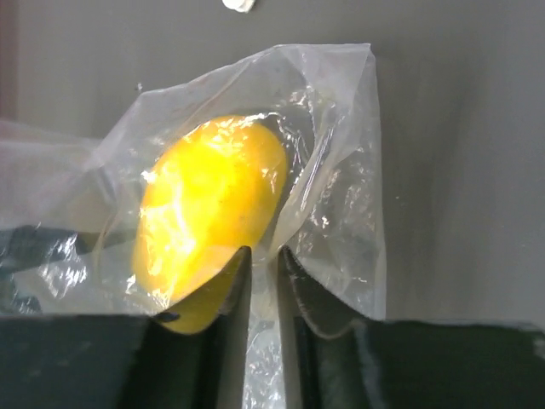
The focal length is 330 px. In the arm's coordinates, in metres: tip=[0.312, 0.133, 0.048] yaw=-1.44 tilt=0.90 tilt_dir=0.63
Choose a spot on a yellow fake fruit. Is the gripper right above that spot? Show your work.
Yellow fake fruit: pixel (213, 193)
Going straight down, the gripper lands at: (299, 238)
Offset right in the picture ≈ -0.015 m
Offset up in the picture ≈ 0.026 m
Picture right, in the arm's axes = (cos(yaw), sin(yaw)) = (cos(-1.44), sin(-1.44)) = (0.130, -0.991)
Picture up, in the arm's axes = (-sin(yaw), cos(yaw)) = (0.991, 0.130)
Move = offset right * picture right + offset up * picture up = -0.015 * (0.130, -0.991) + 0.026 * (0.991, 0.130) = (0.024, 0.018) m
New position = tip + move = (0.312, 0.133) + (0.024, 0.018) = (0.336, 0.151) m
Distance to move = sqrt(0.024^2 + 0.018^2) = 0.030 m
Lined up (within 0.02 m)? 0.030 >= 0.02, so no
